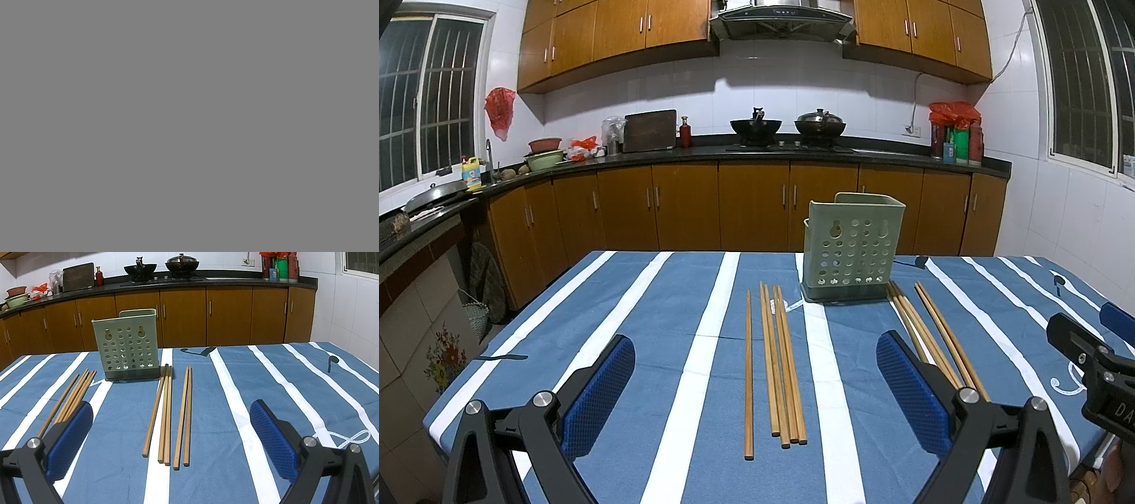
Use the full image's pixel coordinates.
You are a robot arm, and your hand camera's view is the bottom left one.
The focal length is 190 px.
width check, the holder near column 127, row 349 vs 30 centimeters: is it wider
No
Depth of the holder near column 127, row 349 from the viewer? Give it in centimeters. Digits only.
38.5
